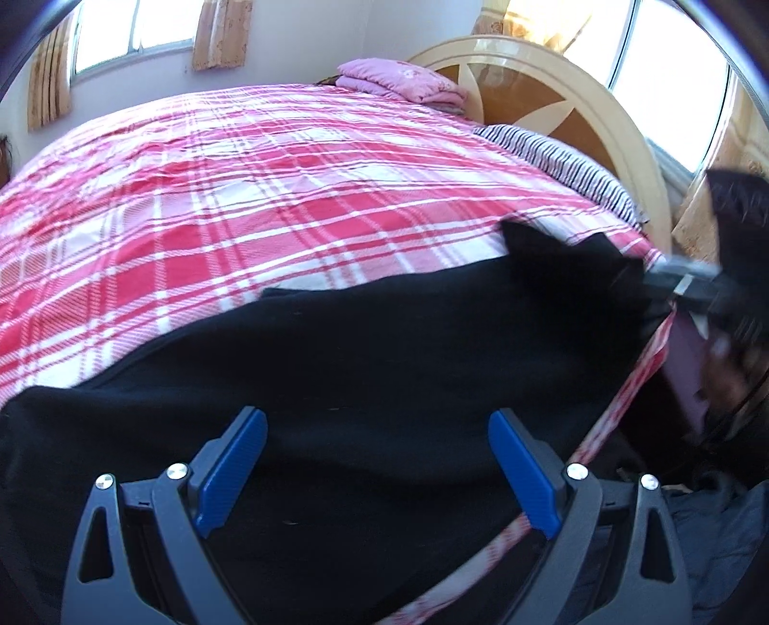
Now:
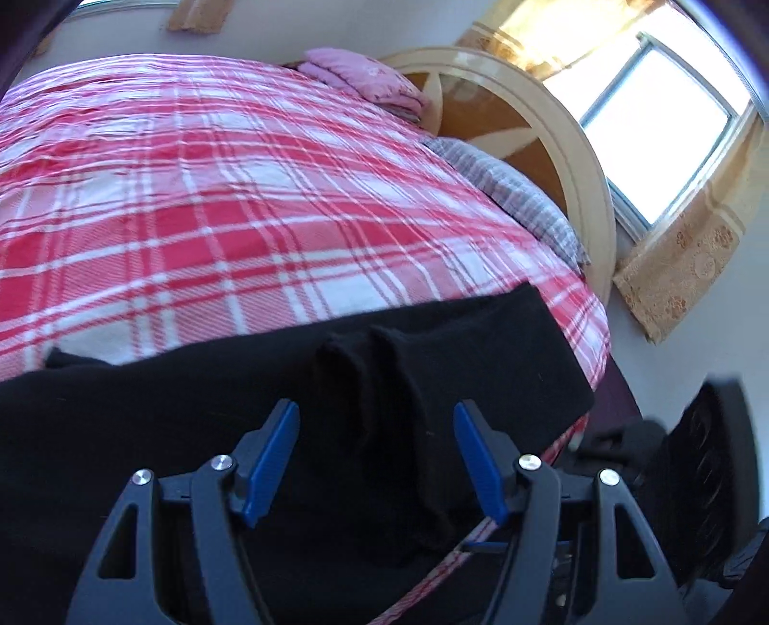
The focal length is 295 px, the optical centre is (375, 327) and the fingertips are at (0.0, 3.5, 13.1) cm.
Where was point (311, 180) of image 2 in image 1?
[410, 174]
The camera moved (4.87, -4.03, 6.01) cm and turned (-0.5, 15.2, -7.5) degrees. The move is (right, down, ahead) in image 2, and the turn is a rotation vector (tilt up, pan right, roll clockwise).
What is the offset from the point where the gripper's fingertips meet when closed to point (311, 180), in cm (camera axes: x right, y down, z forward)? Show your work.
Same point in image 1: (410, 174)
Lens distortion: too large to triangulate
Estimated depth ≈ 28.1 cm
Right of the camera ≈ -6.8 cm
Down from the camera ≈ -15.8 cm
From the fingertips = (right, down, depth) - fingertips = (-6.8, -15.8, 28.1) - (0.0, 3.5, 13.1) = (-6.8, -19.3, 15.0) cm
Between the fingers? no
